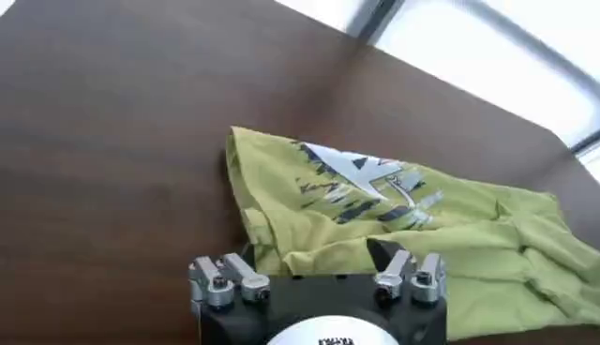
- Say which is nearer to the lens: pixel column 170, row 252 or pixel column 151, row 106.
- Pixel column 170, row 252
- In terms of distance from the camera, does pixel column 307, row 78 exceed pixel column 275, row 163? Reply YES or NO.
- YES
- Using depth, how far is pixel column 307, row 78 from pixel column 269, row 20? Give it in centimetres.
- 12.6cm
- ok so pixel column 129, row 113 and pixel column 269, row 20, which one is further away from the camera in this shot
- Pixel column 269, row 20
- What is the distance between the camera and pixel column 547, row 293? Give it in centimetres.
- 35.0cm
- Distance of pixel column 151, row 106 relative to pixel column 547, row 293? Give it in centimetres.
- 46.3cm
